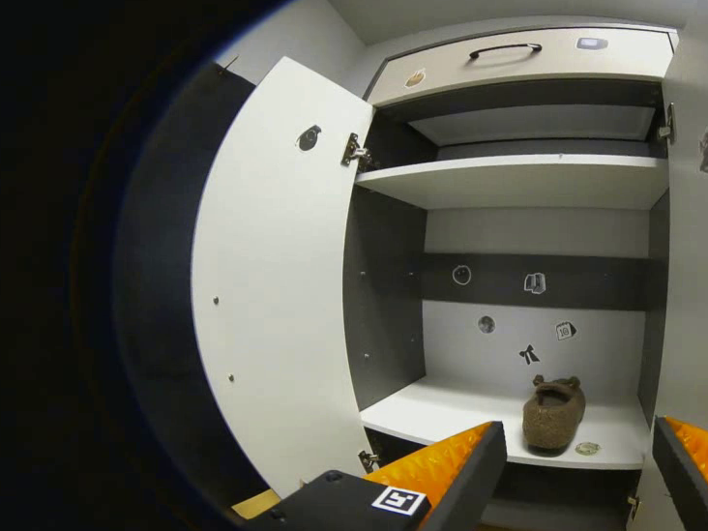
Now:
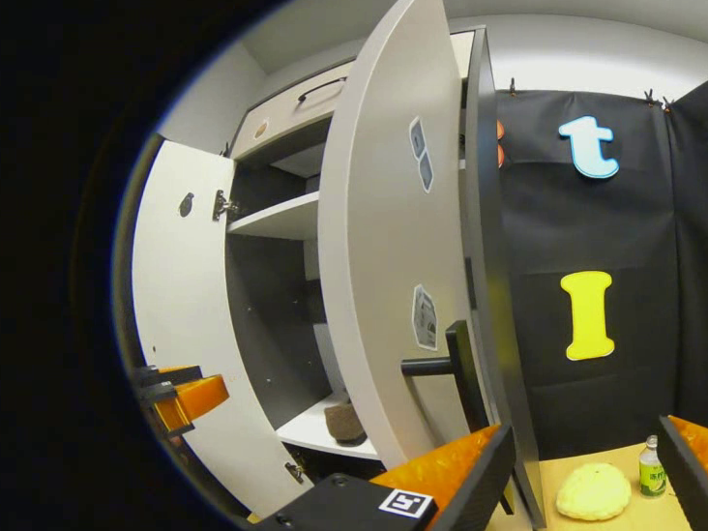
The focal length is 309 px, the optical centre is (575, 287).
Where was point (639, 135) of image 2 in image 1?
out of view
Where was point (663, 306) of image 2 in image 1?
out of view
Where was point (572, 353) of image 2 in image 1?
hidden
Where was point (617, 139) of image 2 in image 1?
out of view
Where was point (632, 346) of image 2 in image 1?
out of view
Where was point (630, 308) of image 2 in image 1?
out of view
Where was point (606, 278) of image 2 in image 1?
out of view
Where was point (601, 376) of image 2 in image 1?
hidden
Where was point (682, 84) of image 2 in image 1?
out of view
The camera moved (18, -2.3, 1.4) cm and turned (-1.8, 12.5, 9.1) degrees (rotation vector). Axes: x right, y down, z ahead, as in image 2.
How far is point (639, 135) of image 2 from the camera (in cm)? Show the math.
Match in image 1: out of view, so can't triangulate
Estimated depth ≈ 113.3 cm
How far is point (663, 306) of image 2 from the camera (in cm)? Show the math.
Match in image 1: out of view, so can't triangulate
Estimated depth ≈ 115.0 cm
